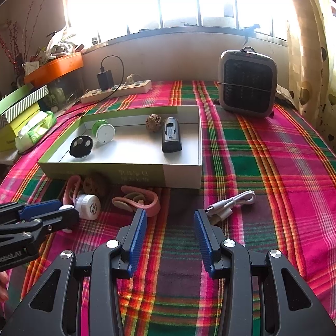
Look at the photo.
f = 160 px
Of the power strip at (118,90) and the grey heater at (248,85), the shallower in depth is the grey heater.
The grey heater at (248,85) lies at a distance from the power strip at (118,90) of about 37.7 centimetres.
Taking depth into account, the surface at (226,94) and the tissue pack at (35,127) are 48.1 centimetres apart.
